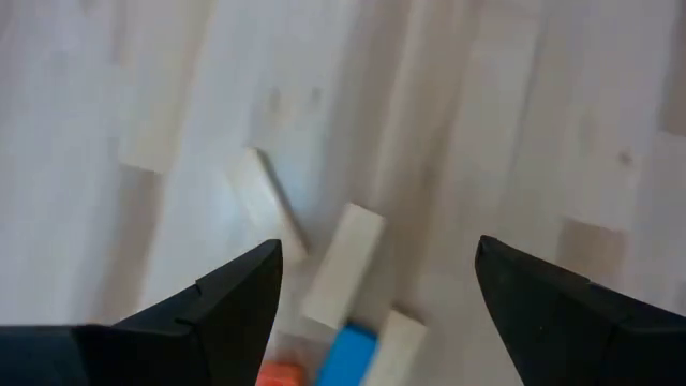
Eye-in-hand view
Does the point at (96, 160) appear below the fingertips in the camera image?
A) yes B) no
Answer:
B)
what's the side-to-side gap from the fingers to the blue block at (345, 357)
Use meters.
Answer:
Left by 0.011 meters
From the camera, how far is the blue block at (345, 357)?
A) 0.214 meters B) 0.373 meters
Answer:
A)
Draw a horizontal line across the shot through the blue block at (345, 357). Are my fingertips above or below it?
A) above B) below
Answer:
A)
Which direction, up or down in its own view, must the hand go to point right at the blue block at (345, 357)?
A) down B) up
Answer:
A)
